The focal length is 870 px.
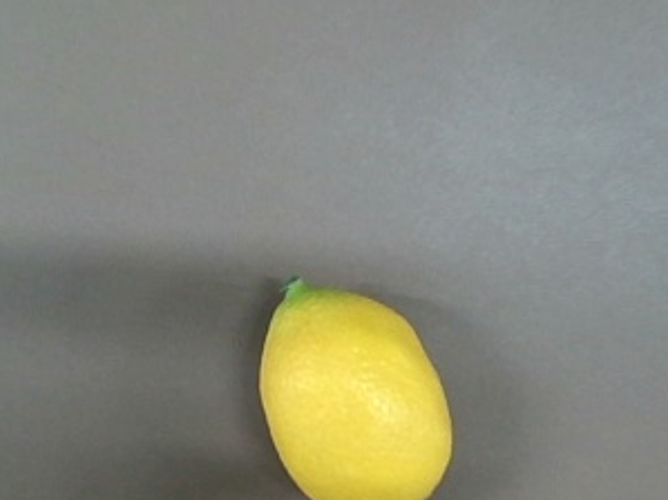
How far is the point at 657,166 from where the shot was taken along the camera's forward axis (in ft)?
1.02

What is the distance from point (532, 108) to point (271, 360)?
130 mm

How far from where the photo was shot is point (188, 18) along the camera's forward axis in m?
0.33

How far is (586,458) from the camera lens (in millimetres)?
318

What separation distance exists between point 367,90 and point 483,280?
0.264 feet

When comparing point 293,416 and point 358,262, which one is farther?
point 358,262

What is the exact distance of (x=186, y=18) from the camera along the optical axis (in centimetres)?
32.5

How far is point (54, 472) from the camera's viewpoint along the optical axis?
1.105 feet

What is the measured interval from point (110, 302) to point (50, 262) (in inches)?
1.06

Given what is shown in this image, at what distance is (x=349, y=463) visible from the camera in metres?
0.27

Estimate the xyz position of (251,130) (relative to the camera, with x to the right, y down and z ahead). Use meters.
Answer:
(-0.030, -0.043, 0.325)

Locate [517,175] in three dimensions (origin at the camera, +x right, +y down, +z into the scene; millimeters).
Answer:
(67, -27, 317)

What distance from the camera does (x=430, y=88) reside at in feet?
1.04

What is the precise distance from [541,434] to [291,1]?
18.3 cm

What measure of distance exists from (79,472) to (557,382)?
18.8 centimetres

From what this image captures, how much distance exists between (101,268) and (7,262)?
3.6cm

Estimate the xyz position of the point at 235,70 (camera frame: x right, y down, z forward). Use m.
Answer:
(-0.035, -0.064, 0.324)

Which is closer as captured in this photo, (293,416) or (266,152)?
(293,416)

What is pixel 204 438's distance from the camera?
0.33m

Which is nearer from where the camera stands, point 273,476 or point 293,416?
point 293,416

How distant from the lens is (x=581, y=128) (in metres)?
0.31
